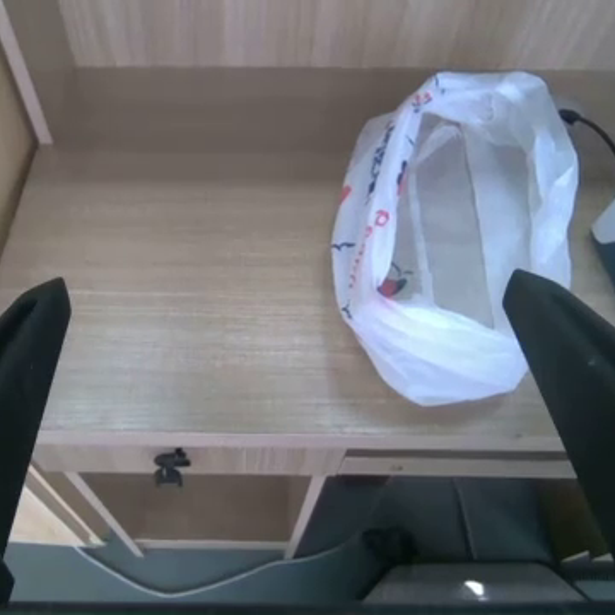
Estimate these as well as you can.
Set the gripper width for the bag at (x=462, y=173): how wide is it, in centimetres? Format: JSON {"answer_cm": 19.3}
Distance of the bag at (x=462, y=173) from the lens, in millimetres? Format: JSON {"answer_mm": 578}
